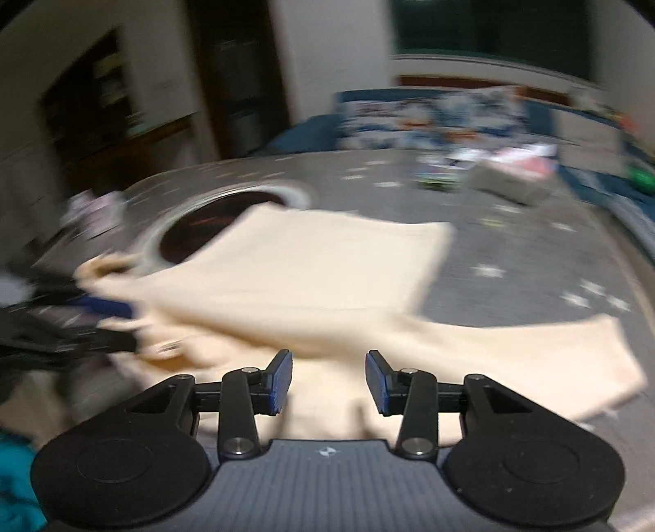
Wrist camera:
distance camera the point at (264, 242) 36.3 centimetres
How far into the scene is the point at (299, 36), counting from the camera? 165.7 centimetres
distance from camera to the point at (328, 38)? 163.6 centimetres
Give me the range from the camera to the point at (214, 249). 36.4 centimetres
